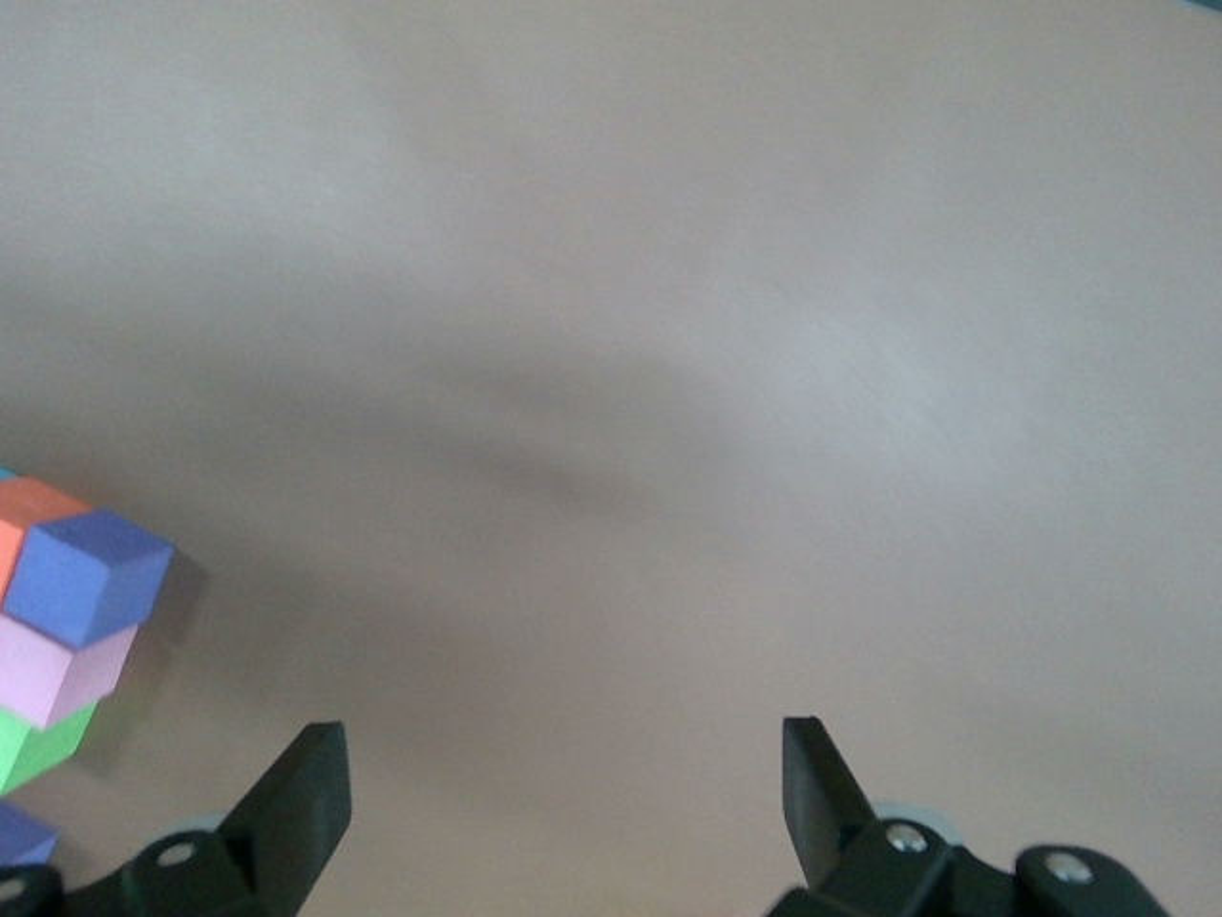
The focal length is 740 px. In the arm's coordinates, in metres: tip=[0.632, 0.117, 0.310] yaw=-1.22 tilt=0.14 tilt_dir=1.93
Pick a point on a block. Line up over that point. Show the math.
Block: at (90, 568)
Where the gripper would land: (660, 498)
Offset right in the image ≈ -0.352 m
Offset up in the image ≈ -0.037 m
Image right, in the arm's axes = (cos(yaw), sin(yaw)) = (cos(-1.22), sin(-1.22)) = (0.344, -0.939)
Image up, in the arm's axes = (-sin(yaw), cos(yaw)) = (0.939, 0.344)
Move = offset right * image right + offset up * image up = -0.352 * (0.344, -0.939) + (-0.037) * (0.939, 0.344) = (-0.156, 0.318) m
Target = tip + move = (0.632, 0.117) + (-0.156, 0.318) = (0.476, 0.435) m
Distance to move = sqrt((-0.156)^2 + 0.318^2) = 0.354 m
Lined up already (within 0.02 m)? 0.354 >= 0.02, so no
